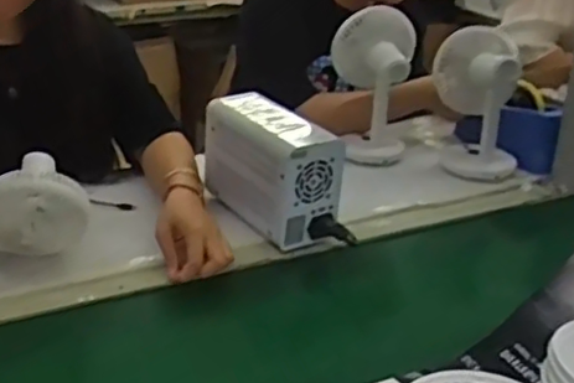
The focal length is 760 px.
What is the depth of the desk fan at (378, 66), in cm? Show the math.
Endpoints: (375, 5), (375, 165)
True size ≈ 25.6 cm
Apparent size = 165 - 5 = 160 px
Distance from the camera = focal length · true size / apparent size = 760 · 25.6 / 160 = 121.6 cm
